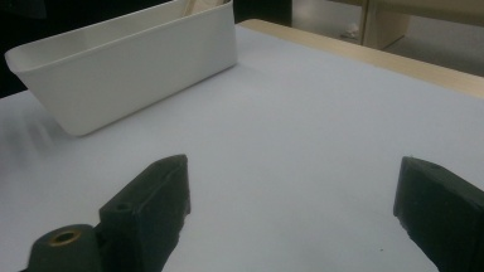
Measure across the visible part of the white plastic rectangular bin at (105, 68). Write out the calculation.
True size ≈ 25.9 cm
Edge pixels: (34, 95), (234, 36)
Size in pixels = √((234 - 34)² + (95 - 36)²) = 209 px
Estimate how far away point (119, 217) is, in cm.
6.3
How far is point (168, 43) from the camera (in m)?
0.350
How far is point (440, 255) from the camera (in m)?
0.076
